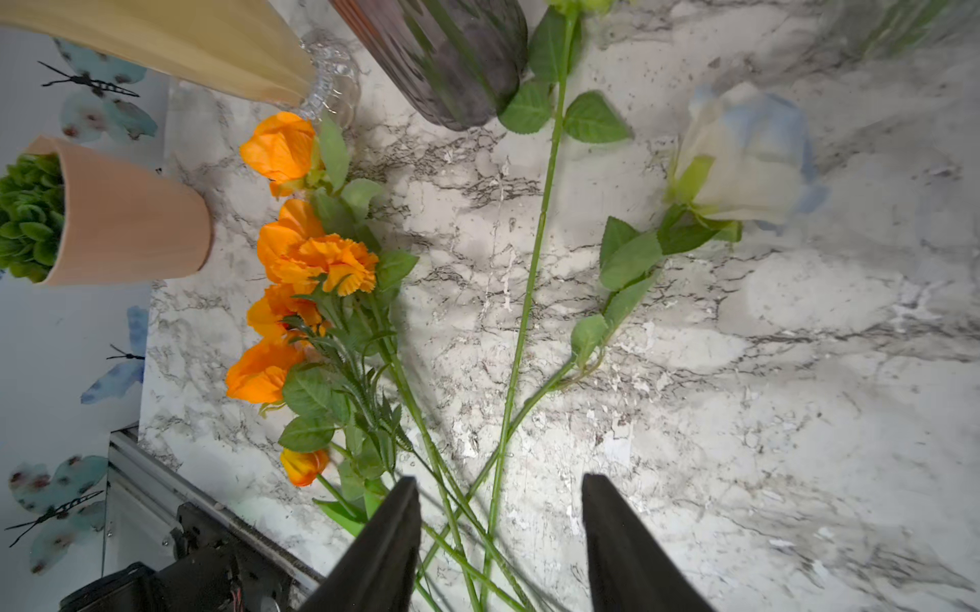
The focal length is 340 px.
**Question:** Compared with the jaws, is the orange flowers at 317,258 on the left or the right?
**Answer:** To line up with the orange flowers at 317,258, the gripper must shift left.

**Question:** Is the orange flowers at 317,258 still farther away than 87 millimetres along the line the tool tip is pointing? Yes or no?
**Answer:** yes

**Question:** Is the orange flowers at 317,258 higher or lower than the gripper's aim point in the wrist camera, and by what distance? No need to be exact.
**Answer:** The up/down offset of the orange flowers at 317,258 from the tool axis, in the end effector's frame, is 4 millimetres up.

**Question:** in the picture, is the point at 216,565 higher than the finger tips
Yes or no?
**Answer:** No.

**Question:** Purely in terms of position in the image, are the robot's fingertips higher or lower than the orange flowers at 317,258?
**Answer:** In the image, the robot's fingertips appear lower than the orange flowers at 317,258.

